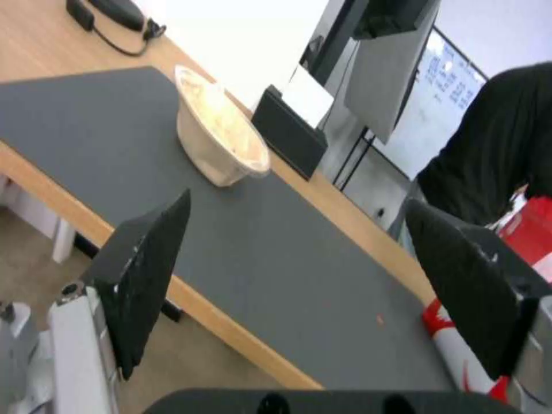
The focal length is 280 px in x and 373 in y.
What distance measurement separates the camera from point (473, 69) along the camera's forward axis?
248.7cm

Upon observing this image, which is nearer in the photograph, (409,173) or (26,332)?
(26,332)

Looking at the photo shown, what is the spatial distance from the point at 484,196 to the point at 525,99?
31.2 centimetres

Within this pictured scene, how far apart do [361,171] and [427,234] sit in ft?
10.185

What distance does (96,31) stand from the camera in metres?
0.517

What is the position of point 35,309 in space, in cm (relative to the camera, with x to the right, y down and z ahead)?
(-78.5, 24.6, 91.2)

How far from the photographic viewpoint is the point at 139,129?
0.410 m

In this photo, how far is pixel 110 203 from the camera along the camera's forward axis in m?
0.294

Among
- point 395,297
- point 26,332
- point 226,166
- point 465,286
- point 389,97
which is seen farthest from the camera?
point 389,97

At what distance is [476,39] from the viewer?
257.4cm

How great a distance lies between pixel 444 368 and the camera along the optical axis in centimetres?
52.3

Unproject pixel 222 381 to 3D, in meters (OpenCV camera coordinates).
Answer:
(-0.213, 0.530, 1.146)

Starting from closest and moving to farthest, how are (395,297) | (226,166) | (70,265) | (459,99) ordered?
(226,166) → (395,297) → (70,265) → (459,99)

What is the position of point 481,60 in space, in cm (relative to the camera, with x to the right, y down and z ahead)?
(194.7, -105.5, 260.9)

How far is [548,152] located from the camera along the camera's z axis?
3.340ft

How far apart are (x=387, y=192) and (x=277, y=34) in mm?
2617

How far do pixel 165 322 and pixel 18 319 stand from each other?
120.0 cm

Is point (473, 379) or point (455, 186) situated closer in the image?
point (473, 379)

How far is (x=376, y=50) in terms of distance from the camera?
1793mm

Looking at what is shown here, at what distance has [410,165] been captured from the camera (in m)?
2.806

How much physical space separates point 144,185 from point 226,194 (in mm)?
133

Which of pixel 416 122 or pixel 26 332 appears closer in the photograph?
pixel 26 332

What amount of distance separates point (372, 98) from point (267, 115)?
1419 mm
